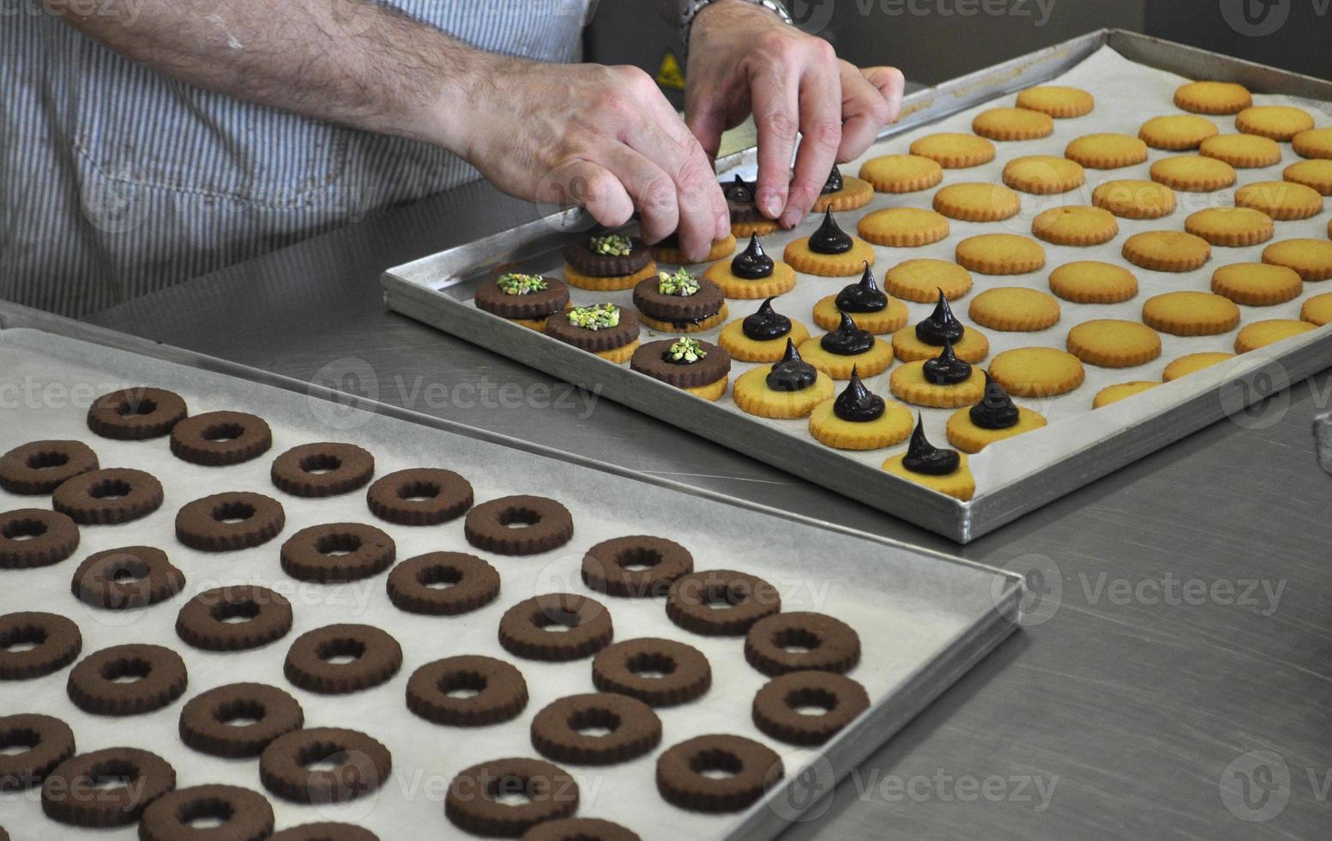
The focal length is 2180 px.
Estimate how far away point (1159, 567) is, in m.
0.911
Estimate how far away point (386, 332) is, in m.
1.161
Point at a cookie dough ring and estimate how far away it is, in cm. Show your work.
Pixel: (111, 801)
Opposite edges: (41, 801), (175, 772)
Apparent span = √((175 − 41)² + (801 − 772)²) = 137 px
True span ≈ 5.0 cm
Distance from the camera = focal length × true span ÷ apparent span = 2180 × 5.0 ÷ 137 = 79.6 cm
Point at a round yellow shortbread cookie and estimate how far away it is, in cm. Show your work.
Pixel: (1191, 313)
Opposite edges: (1143, 311), (1239, 315)
Apparent span = √((1239 − 1143)² + (315 − 311)²) = 96 px
True span ≈ 5.1 cm
Distance from the camera = focal length × true span ÷ apparent span = 2180 × 5.1 ÷ 96 = 115.8 cm
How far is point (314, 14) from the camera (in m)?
1.229
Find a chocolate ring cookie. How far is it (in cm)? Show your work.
Pixel: (595, 716)
Opposite edges: (532, 732), (661, 727)
Apparent span = √((661 − 532)² + (732 − 727)²) = 129 px
True span ≈ 4.9 cm
Distance from the camera = focal length × true span ÷ apparent span = 2180 × 4.9 ÷ 129 = 82.8 cm
